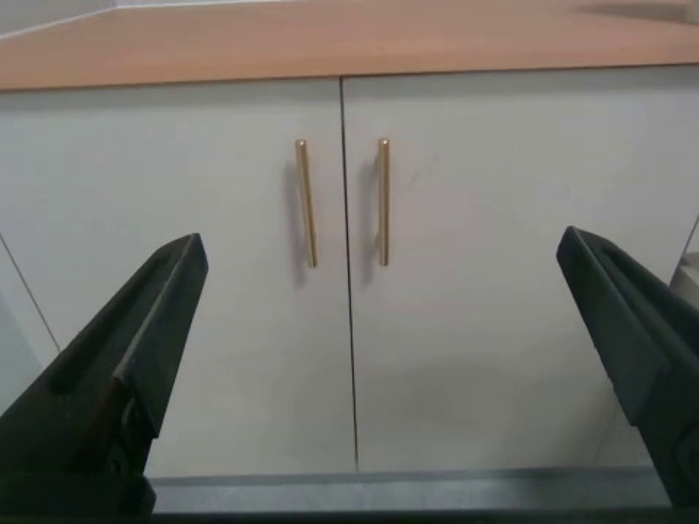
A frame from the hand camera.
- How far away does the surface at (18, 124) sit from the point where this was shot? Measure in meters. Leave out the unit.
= 0.458
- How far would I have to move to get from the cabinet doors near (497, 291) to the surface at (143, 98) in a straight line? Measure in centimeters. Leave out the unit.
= 43.9
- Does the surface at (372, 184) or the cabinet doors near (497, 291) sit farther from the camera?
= cabinet doors near (497, 291)
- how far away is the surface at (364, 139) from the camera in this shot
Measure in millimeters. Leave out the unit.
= 468
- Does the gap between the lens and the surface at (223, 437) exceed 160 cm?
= No
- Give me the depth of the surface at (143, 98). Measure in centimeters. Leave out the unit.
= 44.4
